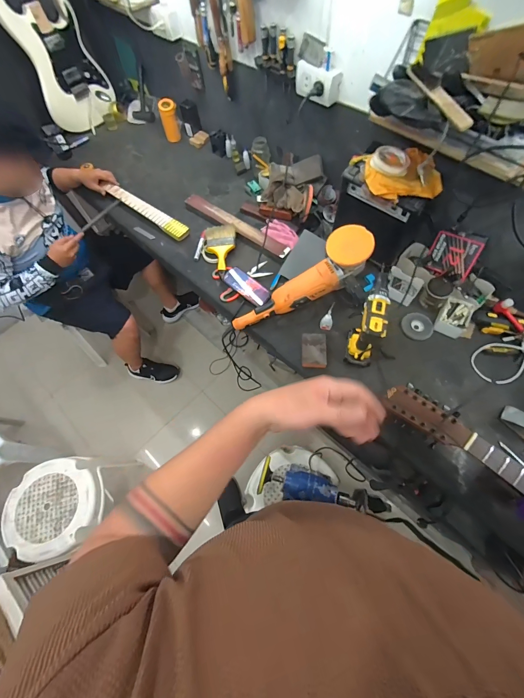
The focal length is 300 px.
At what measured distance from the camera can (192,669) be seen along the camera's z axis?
159 millimetres

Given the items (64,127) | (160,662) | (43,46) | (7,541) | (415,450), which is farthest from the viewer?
(64,127)

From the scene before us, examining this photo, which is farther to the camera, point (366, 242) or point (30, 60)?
point (30, 60)

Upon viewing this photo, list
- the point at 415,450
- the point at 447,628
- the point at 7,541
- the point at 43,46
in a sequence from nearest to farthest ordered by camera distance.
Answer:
the point at 447,628
the point at 415,450
the point at 7,541
the point at 43,46

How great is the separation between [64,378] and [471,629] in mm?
2209

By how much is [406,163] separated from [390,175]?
0.239 ft

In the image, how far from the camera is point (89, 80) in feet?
4.50

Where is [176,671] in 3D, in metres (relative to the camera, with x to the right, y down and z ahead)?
(-0.044, 0.167, 0.158)

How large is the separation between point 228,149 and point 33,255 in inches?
34.74

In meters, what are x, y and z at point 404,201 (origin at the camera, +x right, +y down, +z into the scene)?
(0.379, -0.394, 0.813)

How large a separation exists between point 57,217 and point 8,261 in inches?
10.61

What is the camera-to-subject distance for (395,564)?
0.29 m

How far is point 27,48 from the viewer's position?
3.924ft

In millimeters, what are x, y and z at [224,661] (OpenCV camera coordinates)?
(-20, 169, 165)

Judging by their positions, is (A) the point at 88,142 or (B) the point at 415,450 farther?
(A) the point at 88,142

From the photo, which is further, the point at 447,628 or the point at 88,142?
the point at 88,142

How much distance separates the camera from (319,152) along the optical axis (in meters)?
1.04

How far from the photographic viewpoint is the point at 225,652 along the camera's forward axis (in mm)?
169

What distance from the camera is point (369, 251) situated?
0.83 meters

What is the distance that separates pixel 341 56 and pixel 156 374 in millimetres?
1484

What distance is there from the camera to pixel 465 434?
70.6cm

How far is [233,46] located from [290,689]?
143.2cm

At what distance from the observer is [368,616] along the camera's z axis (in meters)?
0.20
